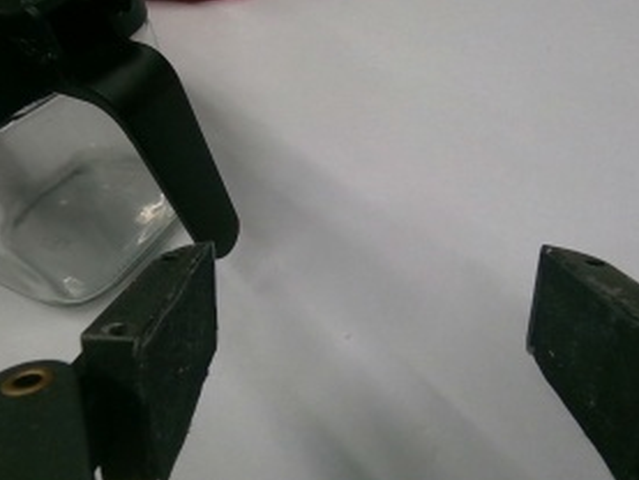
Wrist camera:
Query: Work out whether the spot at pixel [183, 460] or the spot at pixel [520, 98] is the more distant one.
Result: The spot at pixel [520, 98]
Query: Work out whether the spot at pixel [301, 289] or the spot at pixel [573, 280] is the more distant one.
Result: The spot at pixel [301, 289]
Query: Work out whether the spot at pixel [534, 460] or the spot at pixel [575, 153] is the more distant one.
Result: The spot at pixel [575, 153]
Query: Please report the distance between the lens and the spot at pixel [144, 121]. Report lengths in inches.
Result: Approx. 4.3in
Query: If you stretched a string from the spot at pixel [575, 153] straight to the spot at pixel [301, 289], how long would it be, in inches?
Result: Approx. 4.5in
